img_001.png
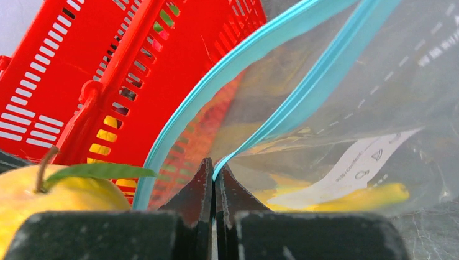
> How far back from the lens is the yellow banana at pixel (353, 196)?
The camera is 32.6cm from the yellow banana at pixel (353, 196).
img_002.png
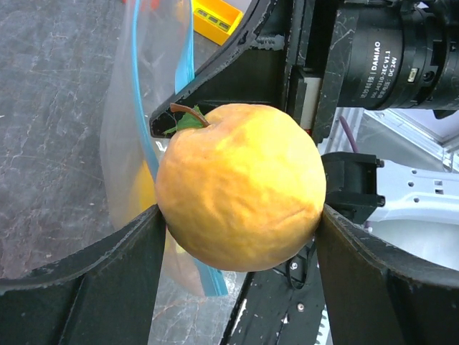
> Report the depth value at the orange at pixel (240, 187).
10.6cm.
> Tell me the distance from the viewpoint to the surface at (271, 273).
Roughly 42.2cm from the viewpoint.
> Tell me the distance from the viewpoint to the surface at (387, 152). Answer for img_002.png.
57.5cm from the camera.
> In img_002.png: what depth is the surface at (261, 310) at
Maybe 40.1cm.
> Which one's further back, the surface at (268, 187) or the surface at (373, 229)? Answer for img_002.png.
The surface at (373, 229) is more distant.
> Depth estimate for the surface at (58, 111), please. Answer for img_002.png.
The camera is 42.2cm from the surface at (58, 111).
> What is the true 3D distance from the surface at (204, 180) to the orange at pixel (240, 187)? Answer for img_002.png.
I get 1.3cm.
